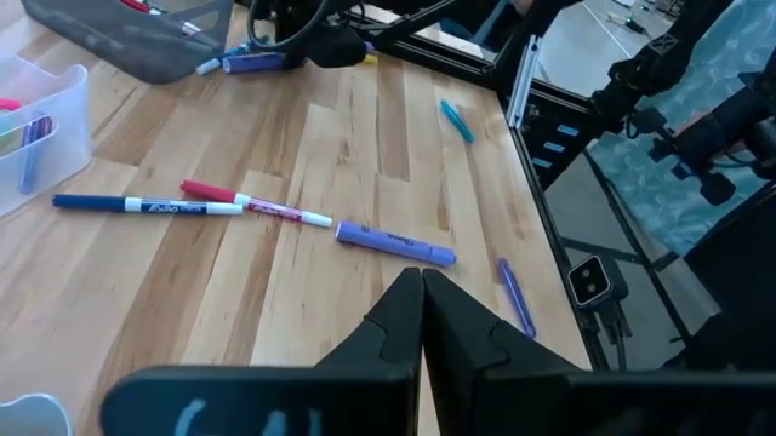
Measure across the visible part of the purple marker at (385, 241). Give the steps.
Real size: about 11.8 cm
Opposite edges: (338, 230), (454, 258)
Size in pixels = sqrt((454 - 338)^2 + (258 - 230)^2) = 119 px
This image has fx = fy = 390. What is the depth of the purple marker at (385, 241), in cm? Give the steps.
Depth = focal length * real size / size in pixels = 390 * 11.8 / 119 = 38.7 cm
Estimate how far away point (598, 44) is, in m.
3.935
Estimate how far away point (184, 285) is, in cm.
29.6
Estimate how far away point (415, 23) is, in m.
0.628
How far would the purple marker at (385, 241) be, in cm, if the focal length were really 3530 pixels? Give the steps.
Depth = focal length * real size / size in pixels = 3530 * 11.8 / 119 = 350.0 cm
